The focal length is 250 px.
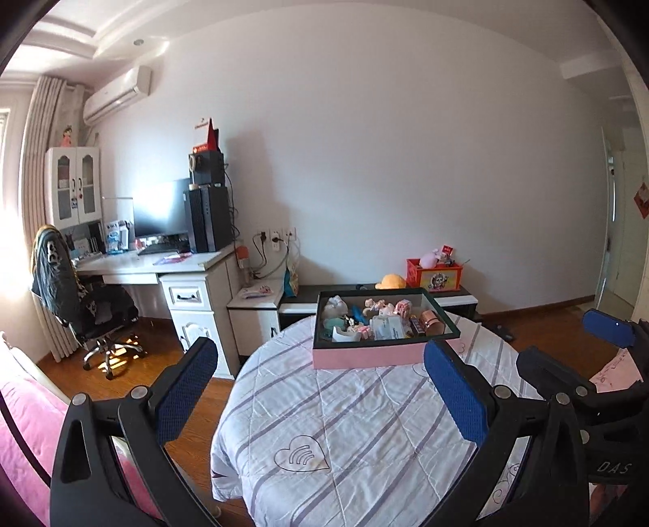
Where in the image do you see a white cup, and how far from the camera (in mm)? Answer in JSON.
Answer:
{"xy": [345, 335], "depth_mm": 452}

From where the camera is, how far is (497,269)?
161.1 cm

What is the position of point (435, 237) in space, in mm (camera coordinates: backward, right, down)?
(-1577, 797, -202)

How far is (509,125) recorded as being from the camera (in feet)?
4.244

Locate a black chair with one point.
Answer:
[81, 300]

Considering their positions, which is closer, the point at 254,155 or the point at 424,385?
the point at 424,385

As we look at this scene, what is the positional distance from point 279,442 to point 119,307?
1.754 metres

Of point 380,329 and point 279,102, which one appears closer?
point 380,329

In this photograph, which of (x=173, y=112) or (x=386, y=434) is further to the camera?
(x=173, y=112)

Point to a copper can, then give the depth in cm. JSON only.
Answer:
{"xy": [431, 320], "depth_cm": 48.4}

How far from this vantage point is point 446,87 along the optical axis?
50.17 inches

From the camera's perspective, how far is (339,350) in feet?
1.389

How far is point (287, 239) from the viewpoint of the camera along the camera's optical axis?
162.9cm

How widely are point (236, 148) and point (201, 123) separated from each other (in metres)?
0.316

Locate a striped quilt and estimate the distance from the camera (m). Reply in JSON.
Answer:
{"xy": [365, 426], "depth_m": 0.299}

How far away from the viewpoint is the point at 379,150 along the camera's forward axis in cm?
144.9

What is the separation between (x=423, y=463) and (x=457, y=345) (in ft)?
0.836

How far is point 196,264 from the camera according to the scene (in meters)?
1.132

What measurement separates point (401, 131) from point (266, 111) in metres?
0.897

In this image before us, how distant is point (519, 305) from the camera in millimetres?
1689

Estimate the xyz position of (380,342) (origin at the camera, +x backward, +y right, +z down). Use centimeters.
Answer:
(-41.8, 10.9, 13.4)
